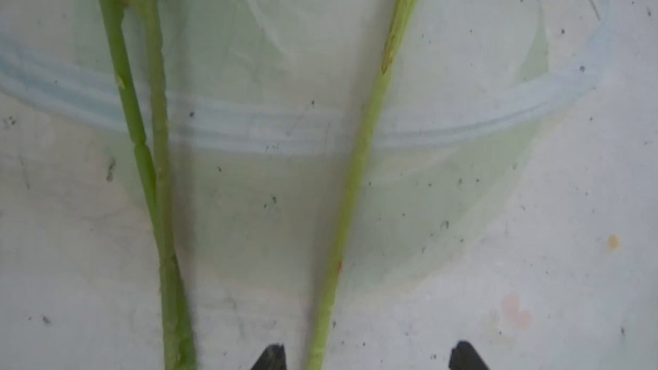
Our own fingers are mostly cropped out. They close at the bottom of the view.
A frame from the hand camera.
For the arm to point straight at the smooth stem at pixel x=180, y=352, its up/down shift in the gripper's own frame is 3 cm down.
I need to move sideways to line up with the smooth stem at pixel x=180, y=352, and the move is 7 cm to the left.
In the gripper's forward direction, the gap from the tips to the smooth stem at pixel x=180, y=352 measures 3 cm.
